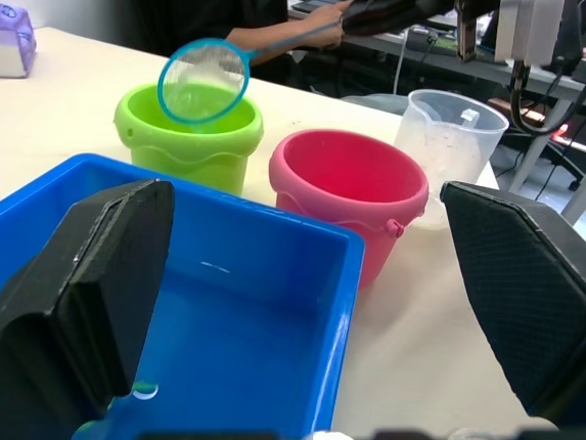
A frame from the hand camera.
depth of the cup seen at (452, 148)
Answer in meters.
Roughly 0.340 meters.

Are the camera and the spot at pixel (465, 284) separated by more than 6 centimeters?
Yes

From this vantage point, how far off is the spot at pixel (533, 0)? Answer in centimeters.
19.5 centimeters or so.

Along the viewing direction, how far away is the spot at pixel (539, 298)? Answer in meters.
0.066 meters from the camera.

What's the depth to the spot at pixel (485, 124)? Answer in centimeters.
Somewhere near 36.6 centimeters.

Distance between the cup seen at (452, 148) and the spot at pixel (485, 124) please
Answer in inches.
Approximately 2.1 inches.

